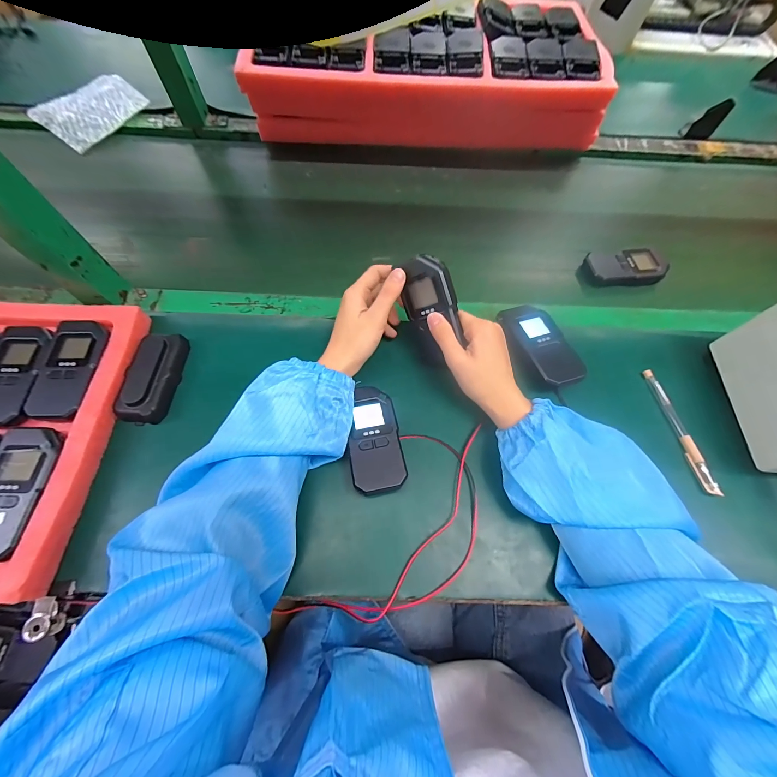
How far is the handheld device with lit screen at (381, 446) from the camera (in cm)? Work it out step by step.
Edges: (365, 385), (382, 492)
Real span across the line of sight ≈ 11.5 cm
Apparent span = √((382 - 365)² + (492 - 385)²) = 108 px
Focal length ≈ 330 px
Distance = focal length · real span / apparent span = 330 · 11.5 / 108 = 35.1 cm
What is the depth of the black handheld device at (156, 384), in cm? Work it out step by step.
Edges: (170, 334), (136, 423)
Real span across the line of sight ≈ 10.9 cm
Apparent span = √((170 - 136)² + (423 - 334)²) = 95 px
Distance = focal length · real span / apparent span = 330 · 10.9 / 95 = 37.9 cm
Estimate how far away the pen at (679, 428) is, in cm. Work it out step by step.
Edges: (645, 369), (715, 496)
Real span across the line of sight ≈ 16.6 cm
Apparent span = √((715 - 645)² + (496 - 369)²) = 145 px
Distance = focal length · real span / apparent span = 330 · 16.6 / 145 = 37.8 cm
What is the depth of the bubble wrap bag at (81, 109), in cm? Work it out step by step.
Edges: (27, 114), (149, 101)
Real span across the line of sight ≈ 22.0 cm
Apparent span = √((149 - 27)² + (114 - 101)²) = 123 px
Distance = focal length · real span / apparent span = 330 · 22.0 / 123 = 59.0 cm
